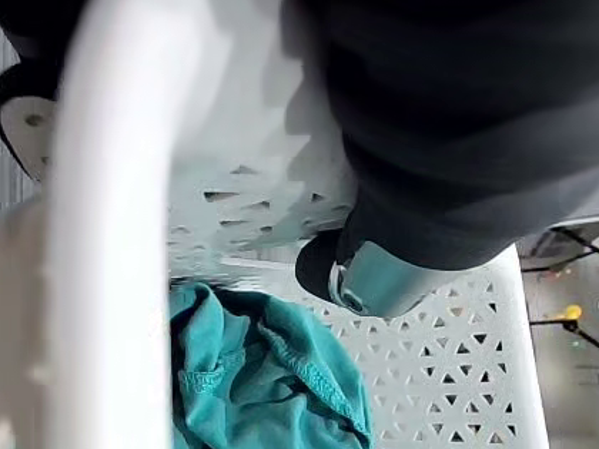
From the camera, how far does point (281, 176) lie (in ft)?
0.280

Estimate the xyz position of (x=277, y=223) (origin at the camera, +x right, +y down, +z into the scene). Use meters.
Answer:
(-0.006, 0.000, 0.106)

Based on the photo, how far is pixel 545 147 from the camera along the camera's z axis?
66mm

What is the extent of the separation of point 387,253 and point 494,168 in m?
0.035

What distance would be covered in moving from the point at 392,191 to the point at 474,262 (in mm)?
31

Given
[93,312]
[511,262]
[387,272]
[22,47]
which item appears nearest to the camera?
[93,312]

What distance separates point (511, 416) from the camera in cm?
20.1

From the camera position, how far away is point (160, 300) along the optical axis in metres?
0.058

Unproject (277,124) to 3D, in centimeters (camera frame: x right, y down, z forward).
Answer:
(-0.4, -1.7, 7.4)

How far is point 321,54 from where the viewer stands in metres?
0.067

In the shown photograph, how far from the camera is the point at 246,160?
0.078 metres

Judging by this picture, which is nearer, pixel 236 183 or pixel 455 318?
pixel 236 183

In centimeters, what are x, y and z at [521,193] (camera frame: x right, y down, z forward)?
(3.5, -0.5, 7.4)

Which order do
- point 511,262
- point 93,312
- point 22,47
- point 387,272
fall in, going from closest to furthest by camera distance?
1. point 93,312
2. point 22,47
3. point 387,272
4. point 511,262

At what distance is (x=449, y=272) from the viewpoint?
0.330 feet

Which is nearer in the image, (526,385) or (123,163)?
(123,163)

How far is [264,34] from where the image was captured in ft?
0.205

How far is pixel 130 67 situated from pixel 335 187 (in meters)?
0.050

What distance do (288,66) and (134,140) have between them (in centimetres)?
2.7

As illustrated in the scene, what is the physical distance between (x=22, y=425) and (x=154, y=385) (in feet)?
0.073

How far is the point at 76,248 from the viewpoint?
52 mm

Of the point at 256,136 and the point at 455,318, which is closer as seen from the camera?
the point at 256,136

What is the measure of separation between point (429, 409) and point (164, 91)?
208mm
